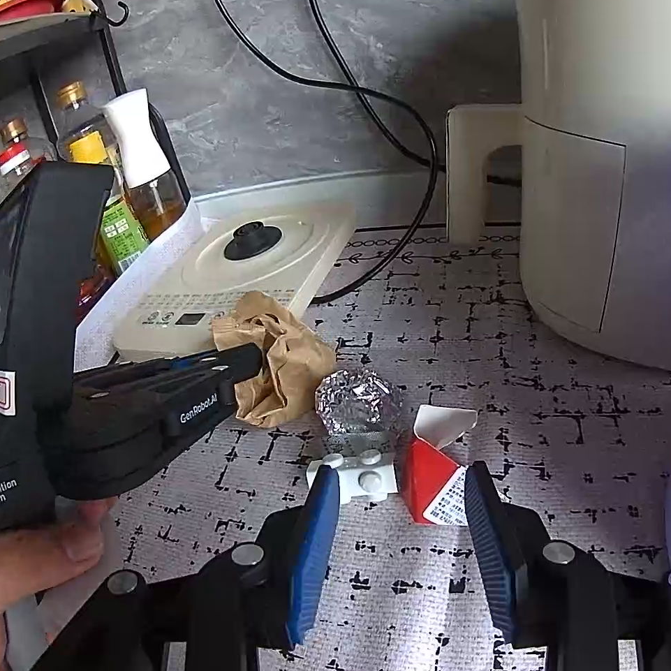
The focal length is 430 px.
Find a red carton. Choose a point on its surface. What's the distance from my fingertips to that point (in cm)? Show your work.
Where the fingertips would meet: at (402, 481), depth ≈ 12.9 cm
Red carton: at (432, 487), depth ≈ 18.0 cm
Forward = object depth − fingertip depth = 18.0 − 12.9 = 5.1 cm
Right of the fingertips ≈ 1.3 cm
Down from the fingertips ≈ 1.7 cm
Straight-line distance = √(forward² + right² + down²) = √(5.1² + 1.3² + 1.7²) = 5.5 cm
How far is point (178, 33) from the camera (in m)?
0.306
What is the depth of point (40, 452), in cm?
8.6
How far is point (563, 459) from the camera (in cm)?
20.7
